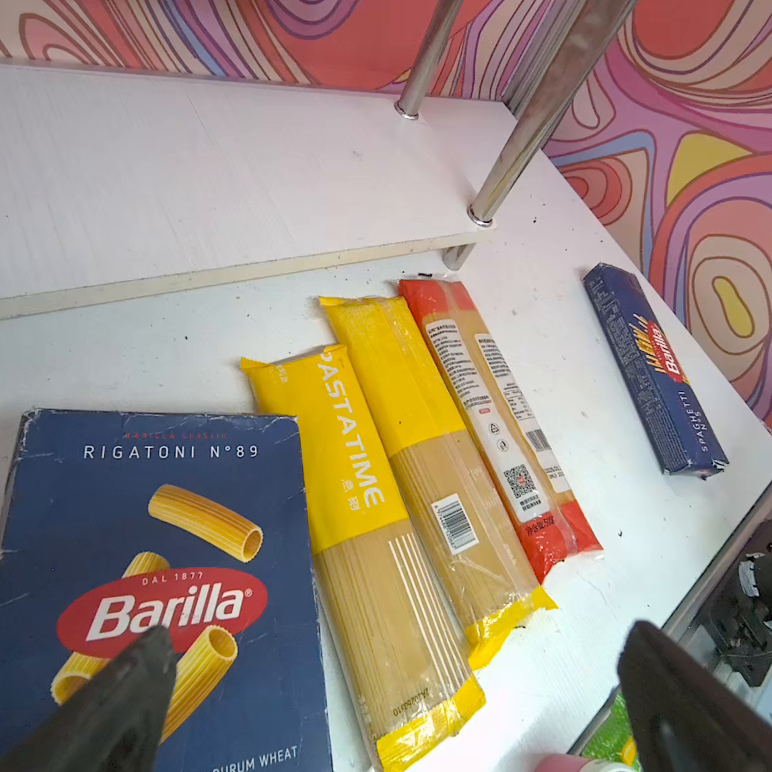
With respect to the gripper tips, the lateral displacement of the wide pasta box @ (155, 528) is 11.9 cm to the left.
Moving straight along its axis, the tool tip reaches the level of the wide pasta box @ (155, 528) after 11.7 cm.
